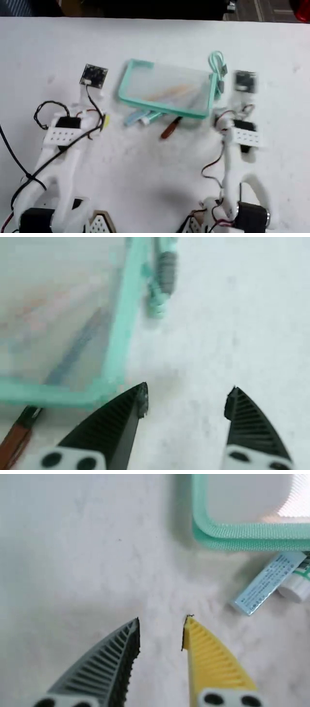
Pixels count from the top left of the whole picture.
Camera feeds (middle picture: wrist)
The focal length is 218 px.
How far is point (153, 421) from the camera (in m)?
0.173
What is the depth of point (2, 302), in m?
0.190
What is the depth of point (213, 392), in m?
0.175
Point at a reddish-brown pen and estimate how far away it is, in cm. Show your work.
Location: (14, 443)
Endpoints: (9, 431), (27, 443)
Size in pixels = √((27 - 9)² + (443 - 431)²) = 22 px
Physical size ≈ 1.6 cm
Depth = focal length · physical size / size in pixels = 218 · 1.6 / 22 = 15.9 cm
